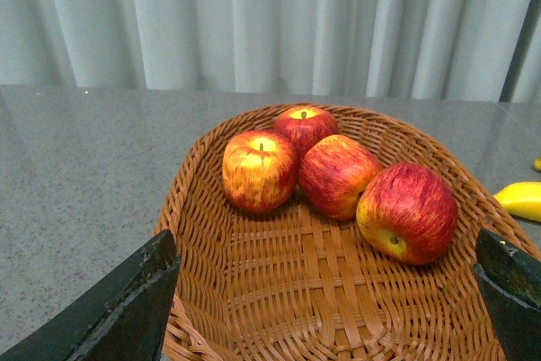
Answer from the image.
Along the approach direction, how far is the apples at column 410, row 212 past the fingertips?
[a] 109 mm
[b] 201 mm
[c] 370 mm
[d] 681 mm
a

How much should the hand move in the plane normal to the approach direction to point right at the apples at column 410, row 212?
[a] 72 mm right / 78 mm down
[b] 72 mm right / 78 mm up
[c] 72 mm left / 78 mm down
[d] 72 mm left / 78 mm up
a

